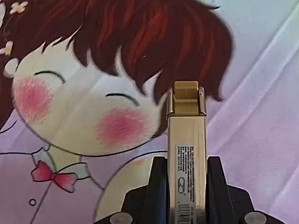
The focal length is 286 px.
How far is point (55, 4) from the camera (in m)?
0.183
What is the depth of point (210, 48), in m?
0.182
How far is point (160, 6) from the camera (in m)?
0.195
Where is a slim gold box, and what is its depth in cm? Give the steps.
Location: (186, 140)
Opposite edges: (168, 178), (206, 178)
Span in pixels = 206 - 168 = 38 px
Actual span: about 1.5 cm
Distance from the camera = focal length * actual span / span in pixels = 286 * 1.5 / 38 = 11.3 cm
